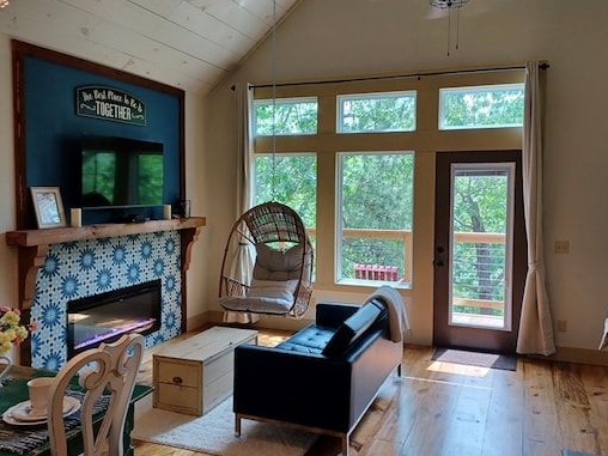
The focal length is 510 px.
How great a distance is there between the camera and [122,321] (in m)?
4.99

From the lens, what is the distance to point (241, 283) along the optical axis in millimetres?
5504

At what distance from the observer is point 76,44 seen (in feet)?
13.7

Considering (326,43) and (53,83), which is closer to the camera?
(53,83)

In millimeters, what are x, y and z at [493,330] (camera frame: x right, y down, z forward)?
(1906, 1031, 5189)

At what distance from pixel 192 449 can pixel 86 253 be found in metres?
2.07

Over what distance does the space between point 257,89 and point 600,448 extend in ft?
15.4

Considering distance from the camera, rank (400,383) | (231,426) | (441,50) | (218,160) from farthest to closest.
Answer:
1. (218,160)
2. (441,50)
3. (400,383)
4. (231,426)

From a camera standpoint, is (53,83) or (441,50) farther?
(441,50)

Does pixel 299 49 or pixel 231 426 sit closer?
pixel 231 426

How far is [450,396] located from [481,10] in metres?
3.64

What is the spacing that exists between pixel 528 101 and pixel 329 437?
349 cm

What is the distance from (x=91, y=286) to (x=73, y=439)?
9.63 ft

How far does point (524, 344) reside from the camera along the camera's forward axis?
493cm

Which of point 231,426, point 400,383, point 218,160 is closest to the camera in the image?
point 231,426

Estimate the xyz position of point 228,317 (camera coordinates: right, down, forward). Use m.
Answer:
(-0.88, 1.04, 5.99)

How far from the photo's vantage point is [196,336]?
13.8 feet

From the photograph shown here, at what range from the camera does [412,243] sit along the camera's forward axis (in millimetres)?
5426

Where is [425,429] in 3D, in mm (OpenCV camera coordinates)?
(829, 1370, 3544)

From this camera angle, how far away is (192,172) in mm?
5992

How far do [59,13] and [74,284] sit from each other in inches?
84.8

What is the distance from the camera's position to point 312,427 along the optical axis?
125 inches

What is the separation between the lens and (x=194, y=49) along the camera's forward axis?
522 centimetres
